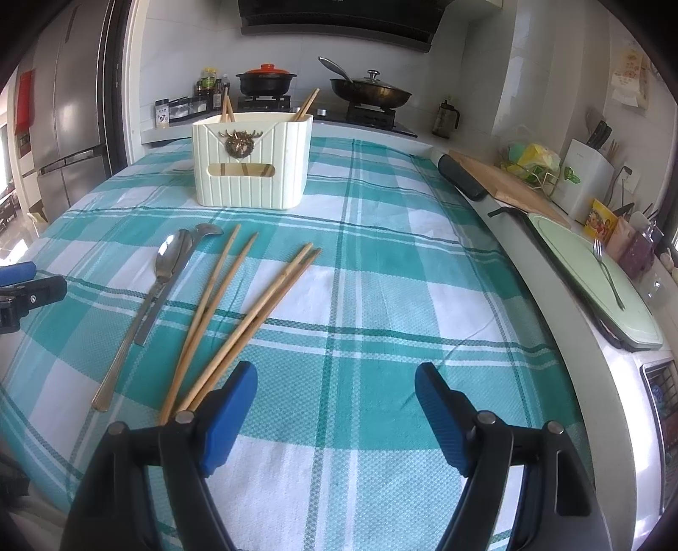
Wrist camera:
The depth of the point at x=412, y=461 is 13.7 cm.
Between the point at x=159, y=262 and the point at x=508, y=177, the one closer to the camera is the point at x=159, y=262.
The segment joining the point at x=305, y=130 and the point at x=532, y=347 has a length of 36.6 cm.
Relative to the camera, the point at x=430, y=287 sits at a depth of 26.3 cm.
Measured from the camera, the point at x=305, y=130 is 28.0 cm away.
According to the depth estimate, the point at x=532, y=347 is 21.6 cm from the camera.
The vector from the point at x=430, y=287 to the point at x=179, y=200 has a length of 38.4 cm.
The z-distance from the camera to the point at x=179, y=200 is 34.1 cm.
